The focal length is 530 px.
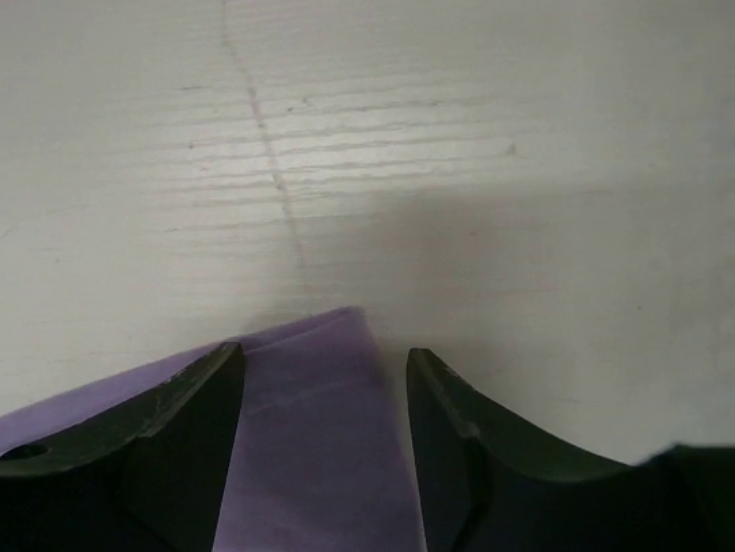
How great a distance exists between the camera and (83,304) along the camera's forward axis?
6.03 inches

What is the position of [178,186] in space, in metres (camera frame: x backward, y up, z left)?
(-0.148, 0.025, 0.053)

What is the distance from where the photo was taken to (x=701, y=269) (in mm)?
144

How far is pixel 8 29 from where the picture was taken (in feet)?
0.471

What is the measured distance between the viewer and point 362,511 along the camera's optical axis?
155mm

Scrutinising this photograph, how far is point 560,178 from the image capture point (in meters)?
0.144

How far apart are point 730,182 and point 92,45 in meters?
0.173

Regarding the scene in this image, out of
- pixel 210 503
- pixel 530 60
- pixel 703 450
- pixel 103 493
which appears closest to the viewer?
pixel 703 450

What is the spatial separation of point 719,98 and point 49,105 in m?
0.178

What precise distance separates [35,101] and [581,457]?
0.528ft

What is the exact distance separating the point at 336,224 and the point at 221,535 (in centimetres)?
10.1

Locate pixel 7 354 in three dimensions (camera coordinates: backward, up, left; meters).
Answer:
(-0.156, -0.024, 0.111)

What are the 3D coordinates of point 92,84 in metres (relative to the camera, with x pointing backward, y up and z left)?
(-0.145, 0.053, 0.076)

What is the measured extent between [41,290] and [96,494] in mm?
118

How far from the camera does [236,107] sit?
14.4cm

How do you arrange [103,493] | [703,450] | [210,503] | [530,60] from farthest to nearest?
[530,60] → [210,503] → [103,493] → [703,450]

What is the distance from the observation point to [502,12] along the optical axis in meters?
0.139

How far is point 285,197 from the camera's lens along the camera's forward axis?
14.7 cm

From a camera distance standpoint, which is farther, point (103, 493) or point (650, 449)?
point (650, 449)

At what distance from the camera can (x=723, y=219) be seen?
0.142 m
